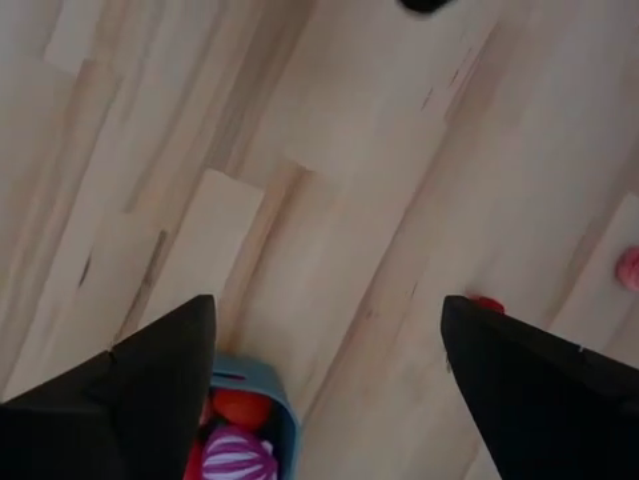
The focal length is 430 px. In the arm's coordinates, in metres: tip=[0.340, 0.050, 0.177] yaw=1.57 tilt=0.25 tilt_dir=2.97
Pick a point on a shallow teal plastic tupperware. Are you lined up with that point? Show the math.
Shallow teal plastic tupperware: at (241, 374)
Going straight down, the gripper lands at: (294, 245)
Gap right in the image ~ -0.036 m
Gap up in the image ~ -0.084 m
Image right, in the arm's axes = (cos(yaw), sin(yaw)) = (cos(1.57), sin(1.57)) = (0.001, 1.000)
Image up, in the arm's axes = (-sin(yaw), cos(yaw)) = (-1.000, 0.001)
Move = gap right * image right + gap up * image up = -0.036 * (0.001, 1.000) + (-0.084) * (-1.000, 0.001) = (0.084, -0.036) m
New position = tip + move = (0.340, 0.050) + (0.084, -0.036) = (0.424, 0.014) m
Distance to move = sqrt(0.084**2 + (-0.036)**2) = 0.091 m
Lined up (within 0.02 m)? 0.091 >= 0.02, so no
